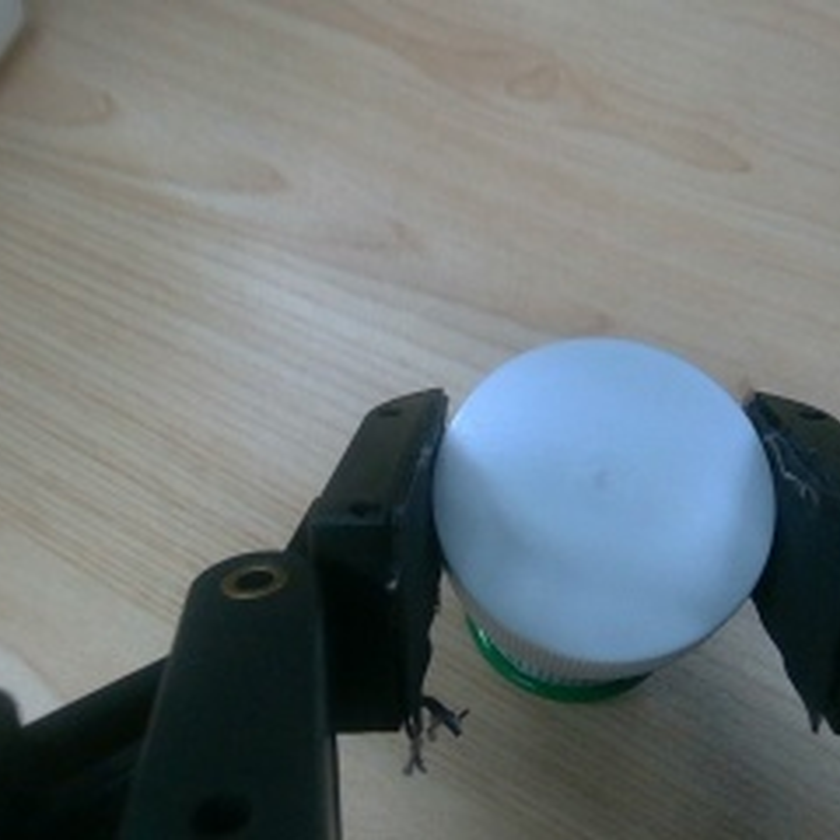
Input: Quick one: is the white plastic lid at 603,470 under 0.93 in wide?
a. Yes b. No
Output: b. No
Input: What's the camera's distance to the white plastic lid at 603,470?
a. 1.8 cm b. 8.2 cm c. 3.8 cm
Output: b. 8.2 cm
